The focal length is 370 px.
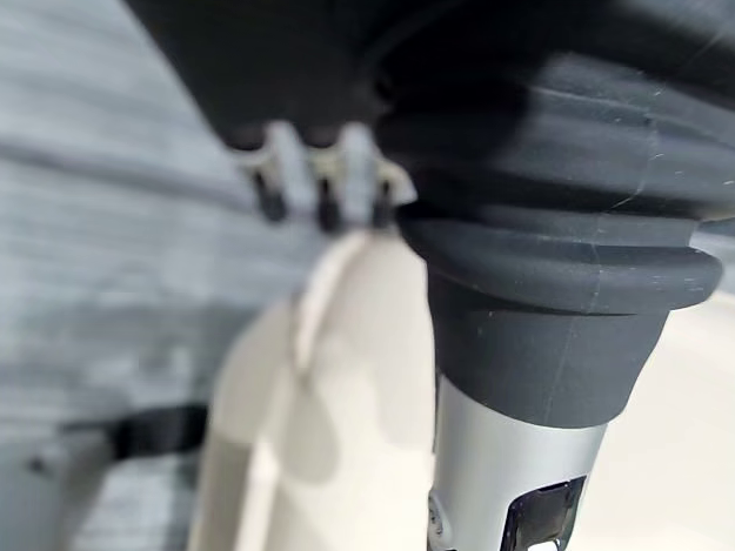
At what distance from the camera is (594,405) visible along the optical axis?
7.9cm

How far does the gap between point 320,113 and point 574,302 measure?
0.226 ft

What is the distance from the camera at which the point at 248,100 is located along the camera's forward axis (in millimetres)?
87

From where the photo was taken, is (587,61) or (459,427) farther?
(459,427)

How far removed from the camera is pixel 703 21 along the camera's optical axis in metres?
0.043

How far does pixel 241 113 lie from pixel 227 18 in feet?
0.083

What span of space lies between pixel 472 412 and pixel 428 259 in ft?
0.130

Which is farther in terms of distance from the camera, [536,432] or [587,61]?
[536,432]

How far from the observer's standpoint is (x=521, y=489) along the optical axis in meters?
0.084

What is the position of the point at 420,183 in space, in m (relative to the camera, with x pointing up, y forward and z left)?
(0.018, 0.073, -0.010)

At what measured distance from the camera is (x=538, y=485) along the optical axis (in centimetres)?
8.3

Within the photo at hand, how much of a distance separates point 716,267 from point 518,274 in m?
0.042

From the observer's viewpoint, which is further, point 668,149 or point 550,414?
point 550,414

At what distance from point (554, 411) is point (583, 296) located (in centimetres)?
2.9

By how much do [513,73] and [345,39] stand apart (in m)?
0.032

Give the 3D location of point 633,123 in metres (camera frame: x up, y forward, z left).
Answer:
(0.022, 0.054, -0.038)

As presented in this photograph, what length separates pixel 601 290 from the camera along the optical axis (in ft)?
0.206

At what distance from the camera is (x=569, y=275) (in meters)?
0.062

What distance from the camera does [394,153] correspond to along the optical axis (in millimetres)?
71

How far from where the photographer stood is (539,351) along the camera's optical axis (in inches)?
2.92

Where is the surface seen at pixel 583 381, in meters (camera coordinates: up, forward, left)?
(-0.022, 0.075, -0.045)
